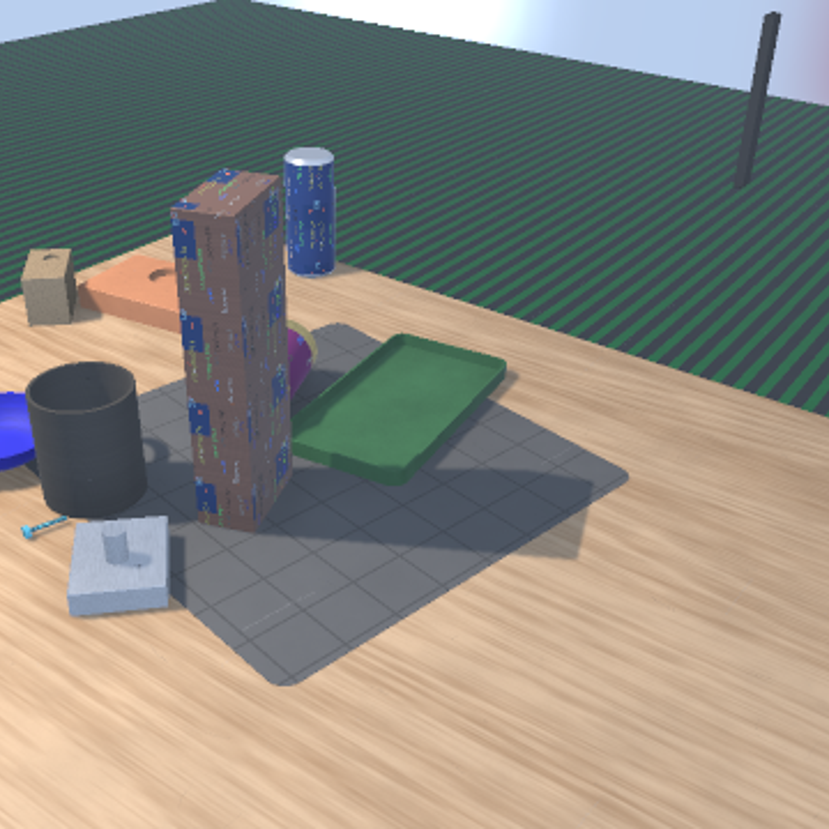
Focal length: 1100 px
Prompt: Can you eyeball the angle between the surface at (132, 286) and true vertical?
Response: 89°.

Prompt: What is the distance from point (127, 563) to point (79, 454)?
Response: 10 cm.

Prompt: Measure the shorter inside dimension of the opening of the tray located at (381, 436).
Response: 12 cm.

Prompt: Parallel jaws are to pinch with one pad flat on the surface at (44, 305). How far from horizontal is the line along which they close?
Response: 0°.

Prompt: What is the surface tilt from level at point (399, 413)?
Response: 0°.

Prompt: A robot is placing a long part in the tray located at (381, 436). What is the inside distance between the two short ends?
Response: 22 cm.

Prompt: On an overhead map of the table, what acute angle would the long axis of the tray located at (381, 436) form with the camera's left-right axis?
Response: 62°.

